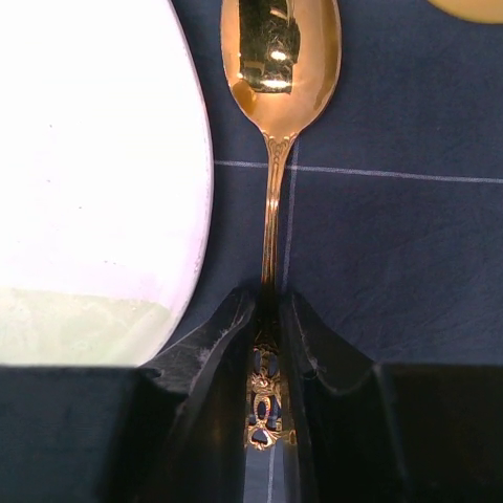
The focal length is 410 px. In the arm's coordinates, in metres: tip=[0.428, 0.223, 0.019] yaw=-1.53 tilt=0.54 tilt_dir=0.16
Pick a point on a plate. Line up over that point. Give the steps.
Plate: at (78, 161)
Going straight down, the gripper lands at: (267, 299)
Error right in the picture ≈ -0.060 m
Error up in the picture ≈ 0.048 m
Picture right, in the arm's axes = (cos(yaw), sin(yaw)) = (cos(-1.53), sin(-1.53)) = (0.041, -0.999)
Picture up, in the arm's axes = (-sin(yaw), cos(yaw)) = (0.999, 0.041)
Move = error right × picture right + error up × picture up = -0.060 × (0.041, -0.999) + 0.048 × (0.999, 0.041) = (0.045, 0.062) m
New position = tip + move = (0.428, 0.223) + (0.045, 0.062) = (0.473, 0.285) m
Distance to move = √(0.045² + 0.062²) = 0.077 m
Lined up before the move (within 0.02 m)? 0.077 ≥ 0.02, so no
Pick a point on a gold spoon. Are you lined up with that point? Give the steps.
Gold spoon: at (280, 44)
Going straight down, the gripper lands at: (267, 299)
Error right in the picture ≈ 0.004 m
Error up in the picture ≈ 0.082 m
Picture right, in the arm's axes = (cos(yaw), sin(yaw)) = (cos(-1.53), sin(-1.53)) = (0.041, -0.999)
Picture up, in the arm's axes = (-sin(yaw), cos(yaw)) = (0.999, 0.041)
Move = error right × picture right + error up × picture up = 0.004 × (0.041, -0.999) + 0.082 × (0.999, 0.041) = (0.082, -0.001) m
New position = tip + move = (0.428, 0.223) + (0.082, -0.001) = (0.510, 0.222) m
Distance to move = √(0.082² + (-0.001)²) = 0.082 m
Lined up (within 0.02 m)? 0.082 ≥ 0.02, so no
